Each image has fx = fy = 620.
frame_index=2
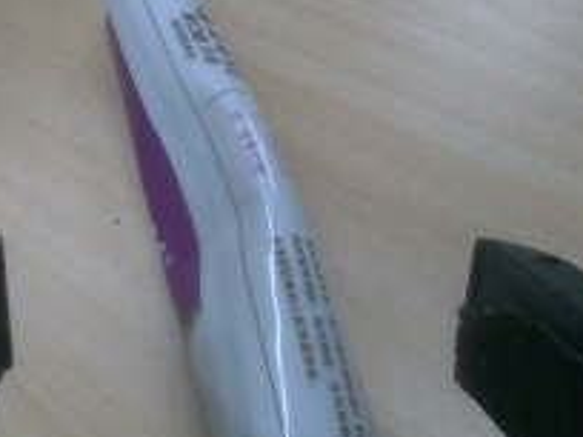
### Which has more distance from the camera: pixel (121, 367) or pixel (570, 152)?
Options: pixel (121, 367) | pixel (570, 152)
pixel (570, 152)

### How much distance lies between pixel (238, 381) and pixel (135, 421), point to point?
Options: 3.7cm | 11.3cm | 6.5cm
3.7cm

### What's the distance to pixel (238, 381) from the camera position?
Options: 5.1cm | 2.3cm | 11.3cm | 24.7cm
11.3cm

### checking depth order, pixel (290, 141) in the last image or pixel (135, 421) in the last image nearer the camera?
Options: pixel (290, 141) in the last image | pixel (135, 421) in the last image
pixel (135, 421) in the last image

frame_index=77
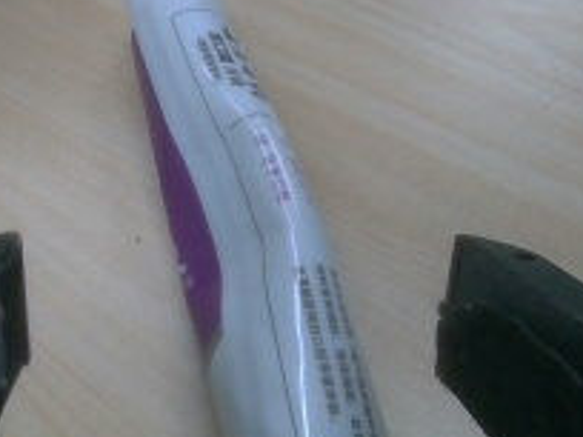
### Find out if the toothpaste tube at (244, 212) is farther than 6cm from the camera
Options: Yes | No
Yes

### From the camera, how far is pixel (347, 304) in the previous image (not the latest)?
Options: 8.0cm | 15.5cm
15.5cm

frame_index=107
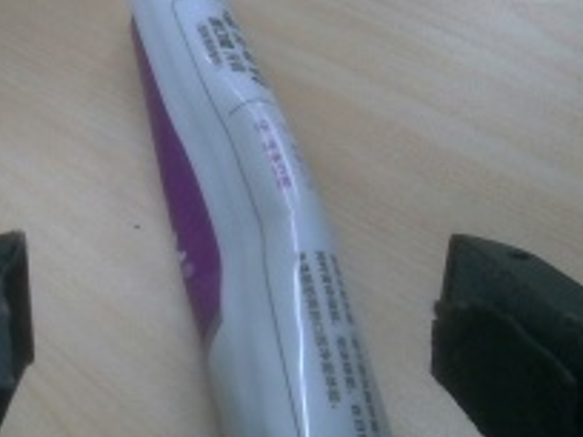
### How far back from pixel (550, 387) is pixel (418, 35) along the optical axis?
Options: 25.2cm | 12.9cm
12.9cm

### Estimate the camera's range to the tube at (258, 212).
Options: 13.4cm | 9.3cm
13.4cm

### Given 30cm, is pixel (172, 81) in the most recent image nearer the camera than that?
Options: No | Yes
Yes

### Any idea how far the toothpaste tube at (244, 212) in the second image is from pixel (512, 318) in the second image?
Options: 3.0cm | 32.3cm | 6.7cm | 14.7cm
6.7cm

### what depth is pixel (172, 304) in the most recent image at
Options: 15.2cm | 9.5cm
15.2cm

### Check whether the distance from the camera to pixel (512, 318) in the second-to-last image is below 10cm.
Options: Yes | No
Yes

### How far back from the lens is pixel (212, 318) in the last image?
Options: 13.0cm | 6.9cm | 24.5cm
13.0cm

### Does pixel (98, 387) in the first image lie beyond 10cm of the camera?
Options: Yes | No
Yes

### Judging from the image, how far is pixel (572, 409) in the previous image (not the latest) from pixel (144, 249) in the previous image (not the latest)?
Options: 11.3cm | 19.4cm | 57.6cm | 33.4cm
11.3cm

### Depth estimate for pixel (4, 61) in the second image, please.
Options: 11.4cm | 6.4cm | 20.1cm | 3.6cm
20.1cm

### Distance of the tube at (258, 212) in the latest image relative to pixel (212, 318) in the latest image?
2.5cm

